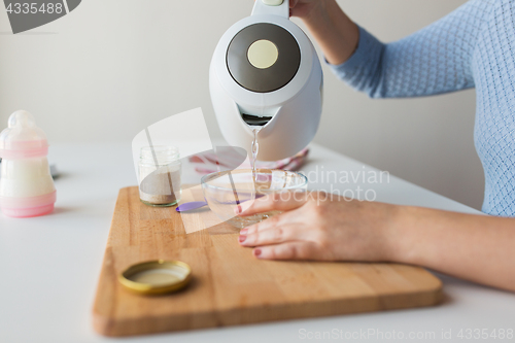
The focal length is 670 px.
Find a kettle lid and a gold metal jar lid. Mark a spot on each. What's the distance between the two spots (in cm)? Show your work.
Kettle lid: pixel (263, 57), depth: about 78.7 cm
Gold metal jar lid: pixel (156, 277), depth: about 66.7 cm
Gap in the image plane: about 26.4 cm
Depth gap = 78.7 - 66.7 = 12.0 cm
Distance = sqrt(gap in the image plane^2 + depth gap^2) = sqrt(26.4^2 + 12.0^2) = 29.0 cm
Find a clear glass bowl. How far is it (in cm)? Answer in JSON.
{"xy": [247, 191], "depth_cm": 87.4}
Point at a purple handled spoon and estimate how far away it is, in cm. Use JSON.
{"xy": [191, 206], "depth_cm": 89.0}
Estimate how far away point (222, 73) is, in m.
0.798
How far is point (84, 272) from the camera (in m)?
0.717
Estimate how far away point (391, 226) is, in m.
0.708
